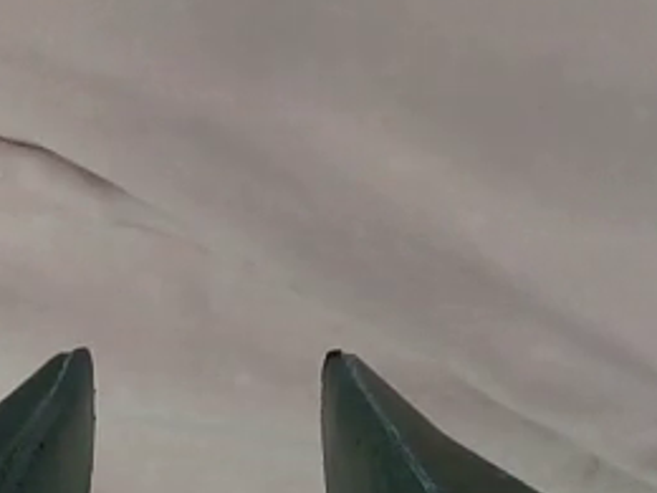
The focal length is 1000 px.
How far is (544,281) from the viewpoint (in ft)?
0.740

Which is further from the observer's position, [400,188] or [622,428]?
[622,428]

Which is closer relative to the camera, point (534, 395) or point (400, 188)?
point (400, 188)

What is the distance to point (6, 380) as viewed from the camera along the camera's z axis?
26.2 cm

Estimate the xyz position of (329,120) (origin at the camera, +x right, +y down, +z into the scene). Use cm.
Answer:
(0.0, -2.7, 21.3)

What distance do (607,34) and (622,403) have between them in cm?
8.8

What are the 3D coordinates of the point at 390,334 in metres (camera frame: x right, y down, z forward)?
(0.014, 0.021, 0.238)

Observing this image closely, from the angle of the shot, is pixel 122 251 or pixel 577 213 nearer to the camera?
pixel 577 213

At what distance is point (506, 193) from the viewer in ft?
0.709

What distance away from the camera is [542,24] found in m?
0.198

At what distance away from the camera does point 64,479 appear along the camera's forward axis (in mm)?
114

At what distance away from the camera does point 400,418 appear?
4.54 inches

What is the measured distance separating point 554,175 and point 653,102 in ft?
0.078

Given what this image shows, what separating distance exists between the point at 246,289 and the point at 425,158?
0.054 metres

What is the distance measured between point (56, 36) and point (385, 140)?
0.074 meters

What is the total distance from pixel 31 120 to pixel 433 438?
14.7 centimetres

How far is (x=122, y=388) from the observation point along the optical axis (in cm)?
25.7

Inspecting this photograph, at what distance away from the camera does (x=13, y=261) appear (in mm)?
243

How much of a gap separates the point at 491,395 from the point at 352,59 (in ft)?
0.291

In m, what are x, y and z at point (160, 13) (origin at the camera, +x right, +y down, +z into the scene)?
(-0.035, -0.049, 0.206)

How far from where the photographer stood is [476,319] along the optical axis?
23.3 centimetres
